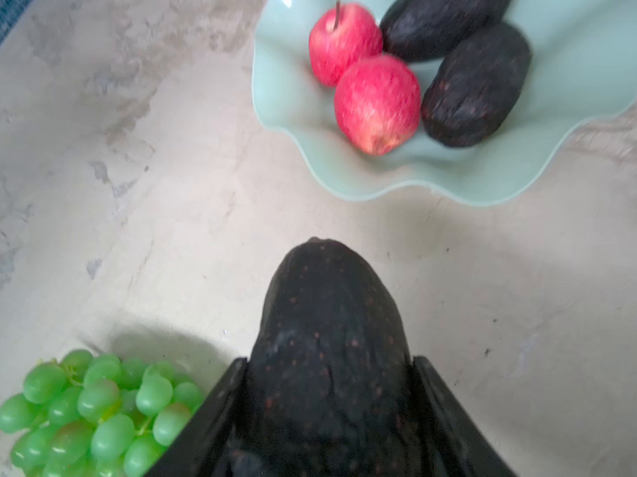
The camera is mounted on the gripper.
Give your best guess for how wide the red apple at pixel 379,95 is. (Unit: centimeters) approx. 5.5 centimeters
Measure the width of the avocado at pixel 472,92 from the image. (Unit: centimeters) approx. 4.8 centimeters
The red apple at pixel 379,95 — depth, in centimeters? approx. 18.0 centimeters
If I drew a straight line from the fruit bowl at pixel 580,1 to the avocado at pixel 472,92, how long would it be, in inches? approx. 3.6 inches
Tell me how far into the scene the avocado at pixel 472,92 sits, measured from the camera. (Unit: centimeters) approx. 17.2 centimeters
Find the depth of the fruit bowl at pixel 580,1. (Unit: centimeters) approx. 18.1 centimeters
